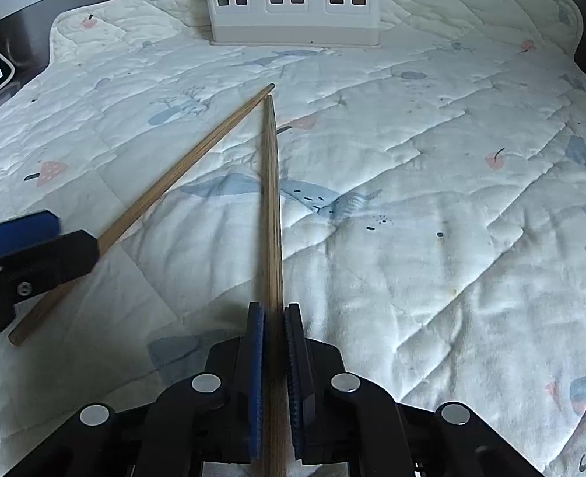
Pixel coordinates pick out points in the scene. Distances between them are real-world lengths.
* **Euclidean distance the point at (460, 199) to the point at (437, 169):** 2.7 cm
* **the point at (301, 355) distance from lens:** 8.9 cm
* **the point at (421, 381) z-depth:** 11.0 cm
